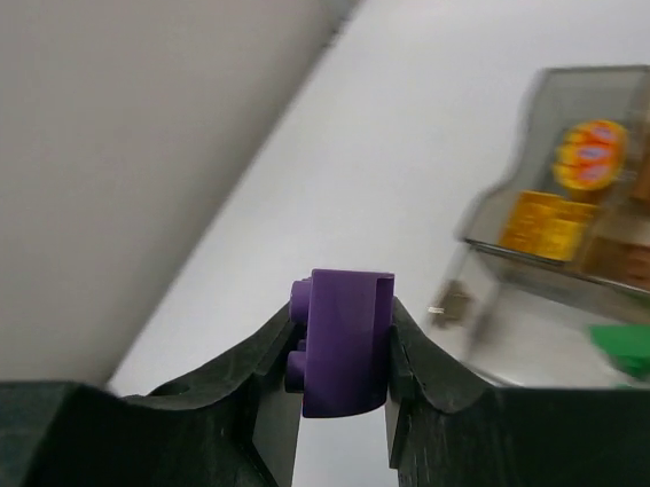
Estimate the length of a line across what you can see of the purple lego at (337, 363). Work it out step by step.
Actual size: about 3.3 cm
Edge pixels: (334, 416), (343, 270)
Apparent size = sqrt((343 - 334)^2 + (416 - 270)^2) = 146 px
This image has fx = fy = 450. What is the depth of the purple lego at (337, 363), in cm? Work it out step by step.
Distance = focal length * actual size / apparent size = 450 * 3.3 / 146 = 10.2 cm
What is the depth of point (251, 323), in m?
0.49
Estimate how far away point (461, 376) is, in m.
0.08
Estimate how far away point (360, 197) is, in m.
0.50
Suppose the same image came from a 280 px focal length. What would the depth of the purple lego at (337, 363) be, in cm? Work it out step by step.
Distance = focal length * actual size / apparent size = 280 * 3.3 / 146 = 6.3 cm
